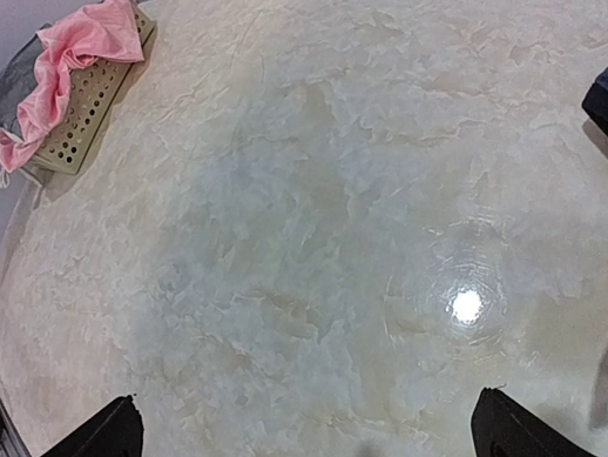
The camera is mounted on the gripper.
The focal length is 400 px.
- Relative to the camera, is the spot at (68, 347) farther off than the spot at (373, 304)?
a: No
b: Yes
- b: Yes
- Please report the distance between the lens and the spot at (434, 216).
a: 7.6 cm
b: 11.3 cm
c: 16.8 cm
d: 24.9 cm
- d: 24.9 cm
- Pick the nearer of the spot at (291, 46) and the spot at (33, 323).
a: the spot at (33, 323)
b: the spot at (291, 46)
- b: the spot at (291, 46)
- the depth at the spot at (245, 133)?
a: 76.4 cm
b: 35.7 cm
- b: 35.7 cm
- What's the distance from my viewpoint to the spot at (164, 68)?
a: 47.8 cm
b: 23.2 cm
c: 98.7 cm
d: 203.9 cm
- a: 47.8 cm
